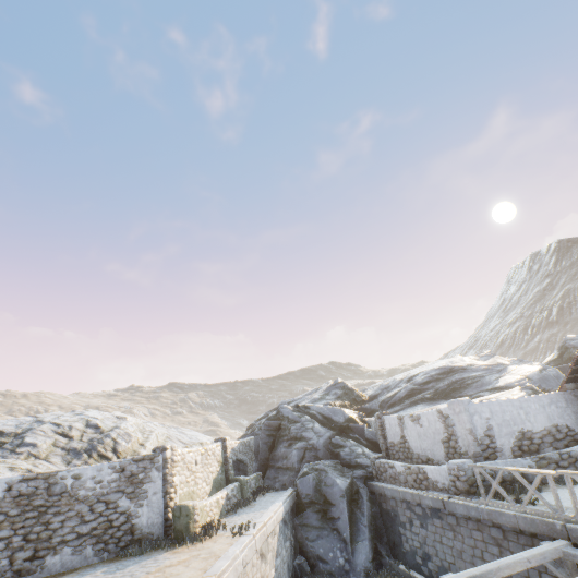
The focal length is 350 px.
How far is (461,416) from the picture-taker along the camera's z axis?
41.8 ft

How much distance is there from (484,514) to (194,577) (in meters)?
8.51

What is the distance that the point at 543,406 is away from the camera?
13.2 meters

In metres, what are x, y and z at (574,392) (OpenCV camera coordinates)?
(11.32, 4.22, 13.46)

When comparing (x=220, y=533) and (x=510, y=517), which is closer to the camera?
(x=510, y=517)

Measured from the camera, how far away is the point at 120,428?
20861 mm

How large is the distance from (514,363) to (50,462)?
104 ft

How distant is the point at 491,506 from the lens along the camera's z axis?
1005 cm

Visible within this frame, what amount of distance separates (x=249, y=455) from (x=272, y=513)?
30.9 feet

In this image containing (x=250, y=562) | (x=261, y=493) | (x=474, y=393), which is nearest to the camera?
(x=250, y=562)

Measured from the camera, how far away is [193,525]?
11.6 m

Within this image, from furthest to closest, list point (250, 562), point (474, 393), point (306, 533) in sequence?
point (474, 393) → point (306, 533) → point (250, 562)

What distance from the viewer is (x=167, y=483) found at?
12.3 meters

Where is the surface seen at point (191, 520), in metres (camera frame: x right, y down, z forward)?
(-3.38, 8.15, 11.60)

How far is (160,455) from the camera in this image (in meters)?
12.7

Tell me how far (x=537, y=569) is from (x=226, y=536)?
9.14 meters

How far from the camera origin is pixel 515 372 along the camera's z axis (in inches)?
1009

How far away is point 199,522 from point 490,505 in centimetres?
963

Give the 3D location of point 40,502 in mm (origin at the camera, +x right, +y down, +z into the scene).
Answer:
(-7934, 6931, 10795)

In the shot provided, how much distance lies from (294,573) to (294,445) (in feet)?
20.6

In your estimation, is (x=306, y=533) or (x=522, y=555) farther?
(x=306, y=533)

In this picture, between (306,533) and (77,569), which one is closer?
(77,569)

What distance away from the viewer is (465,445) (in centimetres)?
1254
